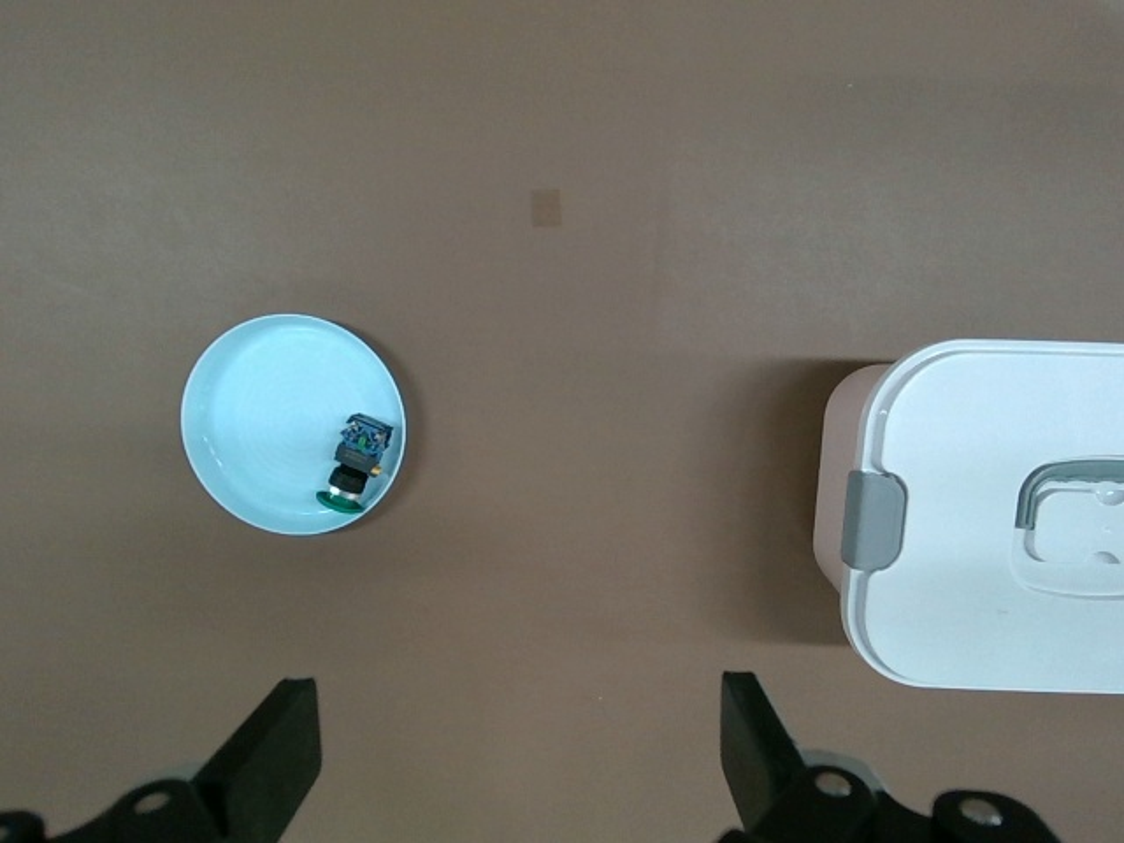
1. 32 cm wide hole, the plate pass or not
Yes
